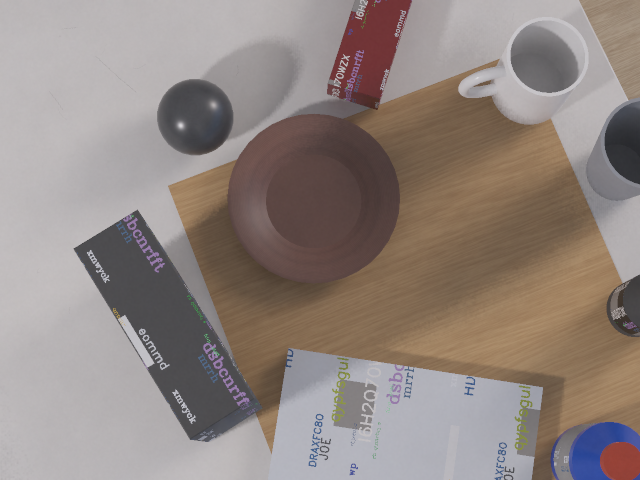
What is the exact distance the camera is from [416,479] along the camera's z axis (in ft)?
3.684

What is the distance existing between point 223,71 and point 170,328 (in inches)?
12.75

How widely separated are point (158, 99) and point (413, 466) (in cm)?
39.5

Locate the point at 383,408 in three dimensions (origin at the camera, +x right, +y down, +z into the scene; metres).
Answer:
(0.054, 0.144, 1.132)

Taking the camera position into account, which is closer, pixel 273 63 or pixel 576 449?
pixel 576 449

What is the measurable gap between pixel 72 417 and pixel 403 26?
449mm

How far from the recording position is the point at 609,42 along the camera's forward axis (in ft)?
7.035

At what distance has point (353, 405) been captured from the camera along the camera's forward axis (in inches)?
44.57

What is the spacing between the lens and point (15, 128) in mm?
1183

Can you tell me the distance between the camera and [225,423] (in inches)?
40.17

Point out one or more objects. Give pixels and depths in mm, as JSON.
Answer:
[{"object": "bottle", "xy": [597, 453], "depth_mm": 1032}, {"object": "plate", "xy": [313, 198], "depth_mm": 1172}]

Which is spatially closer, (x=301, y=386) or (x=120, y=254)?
(x=120, y=254)

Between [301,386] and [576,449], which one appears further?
[301,386]

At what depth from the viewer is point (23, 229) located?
1168 millimetres

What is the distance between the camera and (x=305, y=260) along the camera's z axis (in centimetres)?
115.6

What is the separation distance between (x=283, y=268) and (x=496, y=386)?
210mm

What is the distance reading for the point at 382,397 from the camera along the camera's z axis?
44.63 inches

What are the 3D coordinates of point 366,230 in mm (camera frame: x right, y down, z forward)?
(41, -8, 1162)
